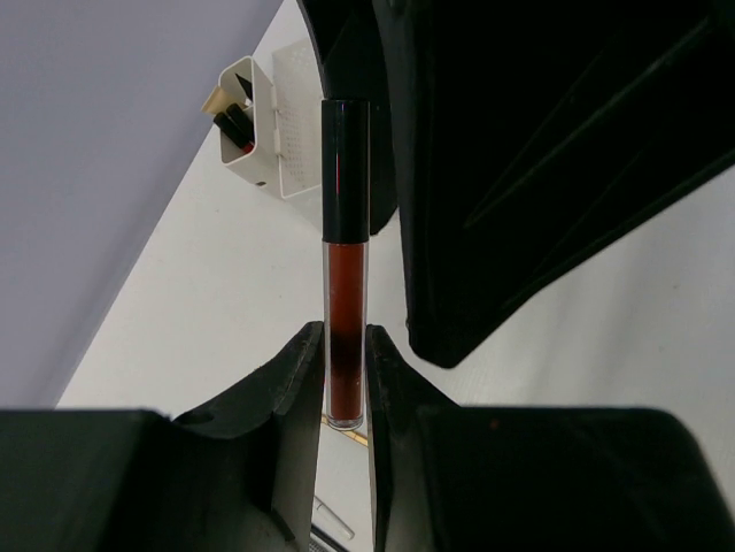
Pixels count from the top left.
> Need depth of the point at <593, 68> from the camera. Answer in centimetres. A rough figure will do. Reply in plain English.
Close to 7 centimeters.
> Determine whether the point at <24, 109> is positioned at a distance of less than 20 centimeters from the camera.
no
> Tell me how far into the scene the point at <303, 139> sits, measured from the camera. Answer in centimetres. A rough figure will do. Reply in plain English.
The camera is 52 centimeters from the point at <303, 139>.
